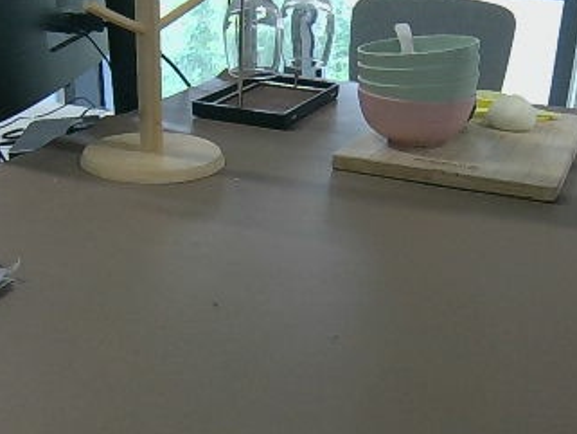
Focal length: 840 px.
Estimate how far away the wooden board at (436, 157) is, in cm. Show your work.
Actual size ≈ 26.3 cm
Opposite edges: (333, 157), (572, 157)
Size in the image = 572 − 333 = 239 px
Distance from the camera = focal length × actual size ÷ size in the image = 840 × 26.3 ÷ 239 = 92.4 cm
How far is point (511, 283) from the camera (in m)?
0.646
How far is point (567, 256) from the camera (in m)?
0.699
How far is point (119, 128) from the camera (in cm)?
98.0
